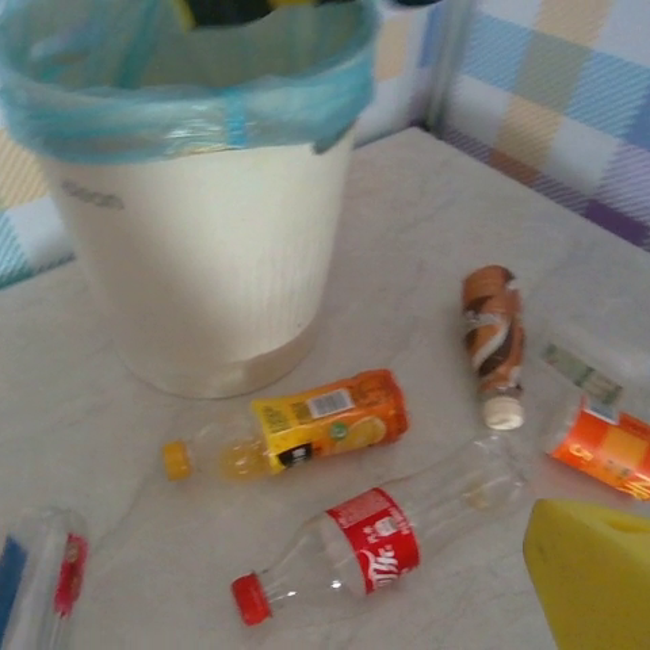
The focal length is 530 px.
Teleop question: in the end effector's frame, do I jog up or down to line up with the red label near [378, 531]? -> Down.
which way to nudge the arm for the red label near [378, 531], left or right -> right
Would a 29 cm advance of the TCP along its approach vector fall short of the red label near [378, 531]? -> Nope.
